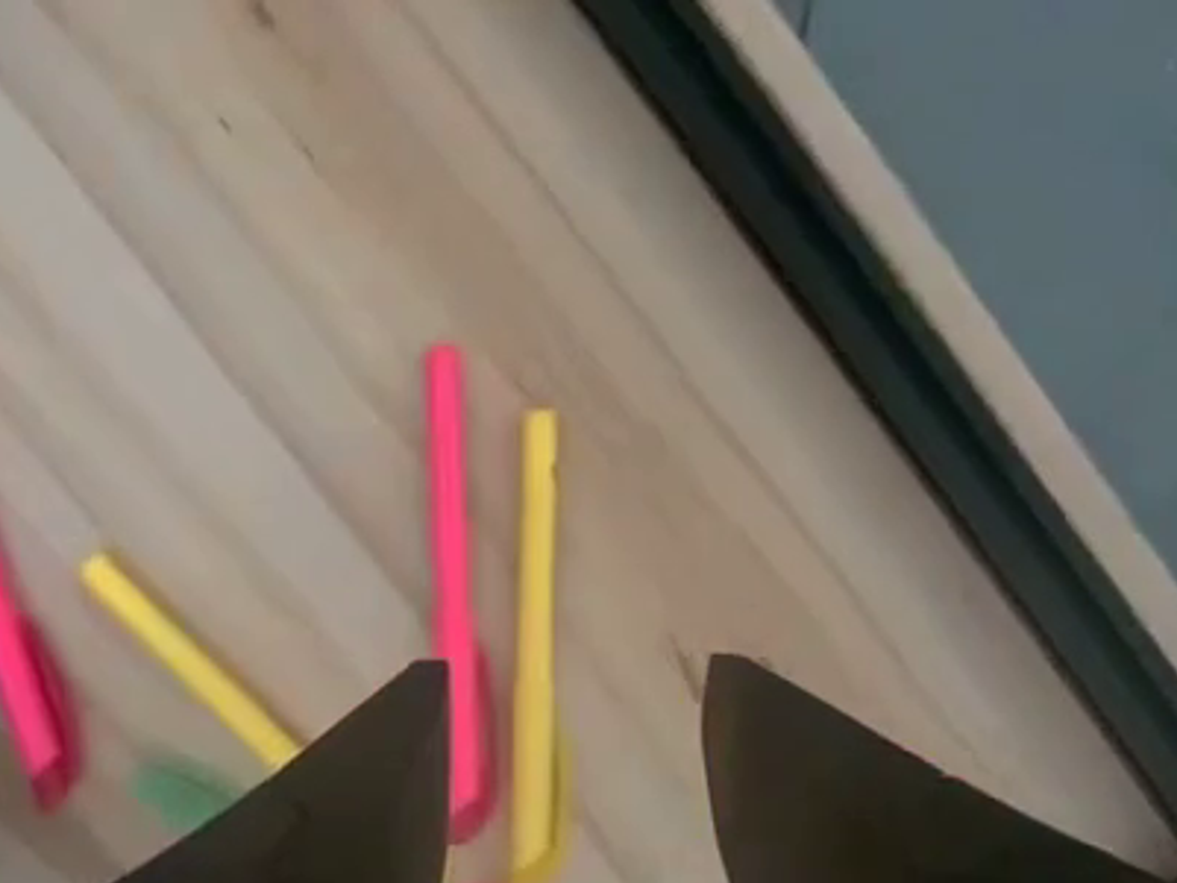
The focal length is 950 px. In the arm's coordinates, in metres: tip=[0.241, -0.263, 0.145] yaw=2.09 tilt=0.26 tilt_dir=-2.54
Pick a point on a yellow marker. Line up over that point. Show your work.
Yellow marker: at (544, 793)
Going straight down, the gripper lands at: (546, 548)
Error right in the picture ~ 0.000 m
Error up in the picture ~ -0.069 m
Picture right, in the arm's axes = (cos(yaw), sin(yaw)) = (cos(2.09), sin(2.09)) = (-0.496, 0.868)
Picture up, in the arm's axes = (-sin(yaw), cos(yaw)) = (-0.868, -0.496)
Move = error right * picture right + error up * picture up = 0.000 * (-0.496, 0.868) + (-0.069) * (-0.868, -0.496) = (0.060, 0.034) m
Goal = tip + move = (0.241, -0.263) + (0.060, 0.034) = (0.301, -0.229) m
Length of the move = sqrt(0.060**2 + 0.034**2) = 0.069 m
Lined up before the move (within 0.02 m)? 0.069 >= 0.02, so no
